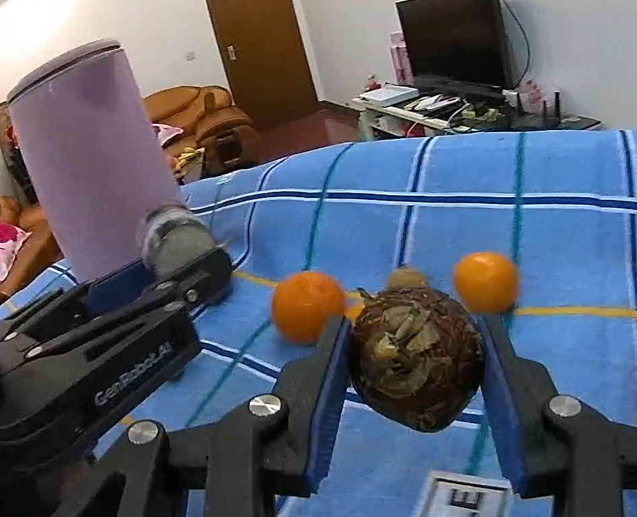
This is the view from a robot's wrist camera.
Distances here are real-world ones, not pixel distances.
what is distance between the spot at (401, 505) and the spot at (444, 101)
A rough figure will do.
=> 191 centimeters.
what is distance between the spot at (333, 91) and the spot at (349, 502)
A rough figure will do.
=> 414 centimeters.
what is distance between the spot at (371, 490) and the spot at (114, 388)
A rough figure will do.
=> 11 centimeters.
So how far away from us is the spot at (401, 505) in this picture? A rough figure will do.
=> 15 centimeters.
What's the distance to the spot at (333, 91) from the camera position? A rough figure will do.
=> 391 centimeters.
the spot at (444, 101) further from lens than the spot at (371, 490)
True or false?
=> True.
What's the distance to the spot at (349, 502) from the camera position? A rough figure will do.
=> 16 centimeters.
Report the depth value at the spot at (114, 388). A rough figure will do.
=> 11 centimeters.
